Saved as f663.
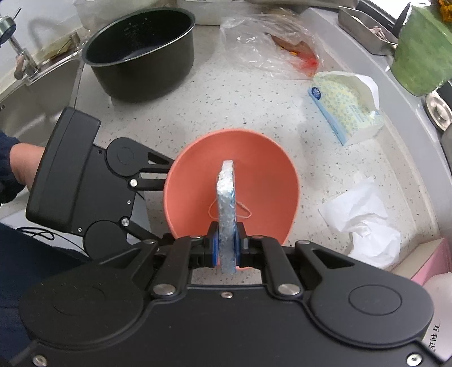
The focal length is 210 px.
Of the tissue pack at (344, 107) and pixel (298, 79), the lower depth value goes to the tissue pack at (344, 107).
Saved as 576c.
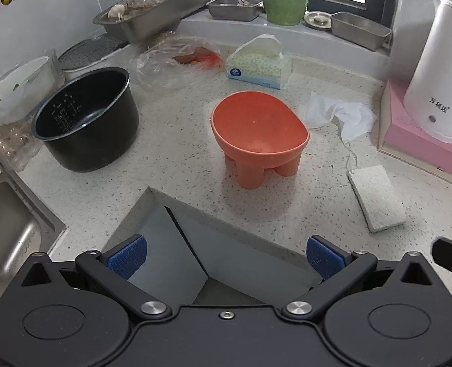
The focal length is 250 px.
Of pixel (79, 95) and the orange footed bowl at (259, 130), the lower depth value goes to the orange footed bowl at (259, 130).
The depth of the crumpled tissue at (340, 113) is 40.9 cm.
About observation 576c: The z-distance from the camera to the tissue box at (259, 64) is 47.1 cm.
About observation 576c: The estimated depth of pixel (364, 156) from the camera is 37.6 cm.
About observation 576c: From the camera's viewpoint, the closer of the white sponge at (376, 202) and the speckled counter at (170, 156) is the white sponge.
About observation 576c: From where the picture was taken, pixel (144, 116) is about 48.2 cm away.
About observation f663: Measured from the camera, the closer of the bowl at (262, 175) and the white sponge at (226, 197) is the white sponge.
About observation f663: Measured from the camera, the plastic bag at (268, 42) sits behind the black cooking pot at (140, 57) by 13.0 cm.
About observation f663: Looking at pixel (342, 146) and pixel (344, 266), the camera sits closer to pixel (344, 266).
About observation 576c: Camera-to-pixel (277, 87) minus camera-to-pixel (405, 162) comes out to 13.0 cm.
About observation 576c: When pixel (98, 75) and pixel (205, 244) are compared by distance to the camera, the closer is pixel (98, 75).
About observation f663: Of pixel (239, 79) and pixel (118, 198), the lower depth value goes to pixel (118, 198).
